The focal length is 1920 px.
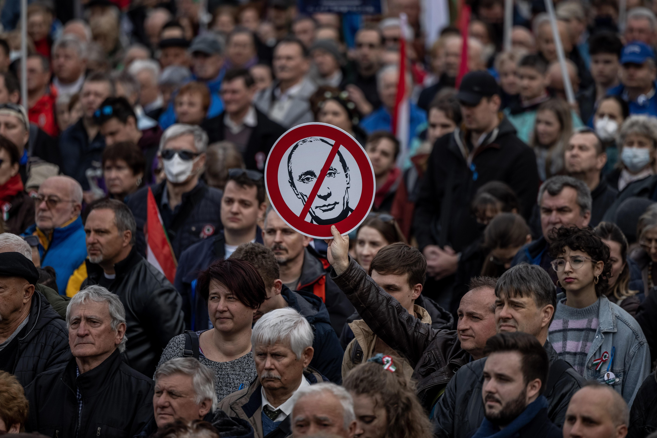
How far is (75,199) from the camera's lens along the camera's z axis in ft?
52.3

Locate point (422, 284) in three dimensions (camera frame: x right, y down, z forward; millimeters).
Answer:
(615, 433, 12594)

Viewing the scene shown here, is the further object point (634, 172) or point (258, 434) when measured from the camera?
point (634, 172)

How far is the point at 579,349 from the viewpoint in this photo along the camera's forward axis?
39.9ft

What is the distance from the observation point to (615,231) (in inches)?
539

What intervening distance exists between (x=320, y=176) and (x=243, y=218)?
3672 millimetres

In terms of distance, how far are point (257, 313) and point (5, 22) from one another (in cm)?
1891

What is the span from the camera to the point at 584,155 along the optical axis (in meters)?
17.2

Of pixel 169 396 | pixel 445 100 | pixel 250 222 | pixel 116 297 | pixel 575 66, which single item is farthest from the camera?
pixel 575 66

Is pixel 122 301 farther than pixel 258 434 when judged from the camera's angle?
Yes

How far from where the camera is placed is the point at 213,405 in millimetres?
10562

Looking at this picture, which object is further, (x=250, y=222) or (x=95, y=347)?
(x=250, y=222)

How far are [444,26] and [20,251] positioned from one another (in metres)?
17.1

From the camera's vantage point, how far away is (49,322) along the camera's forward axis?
12.8m

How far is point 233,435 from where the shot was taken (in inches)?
399

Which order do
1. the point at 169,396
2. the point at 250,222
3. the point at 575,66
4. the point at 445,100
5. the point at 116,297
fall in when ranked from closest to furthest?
the point at 169,396 < the point at 116,297 < the point at 250,222 < the point at 445,100 < the point at 575,66

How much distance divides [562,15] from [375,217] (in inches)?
501

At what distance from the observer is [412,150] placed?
2194 cm

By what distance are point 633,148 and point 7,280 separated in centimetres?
733

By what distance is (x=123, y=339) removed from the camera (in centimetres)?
1233

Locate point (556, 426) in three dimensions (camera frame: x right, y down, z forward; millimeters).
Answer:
(1155, 1053, 9719)

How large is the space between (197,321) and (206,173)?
15.7 feet

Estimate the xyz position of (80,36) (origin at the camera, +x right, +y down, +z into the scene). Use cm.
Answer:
(-362, -266, 2794)
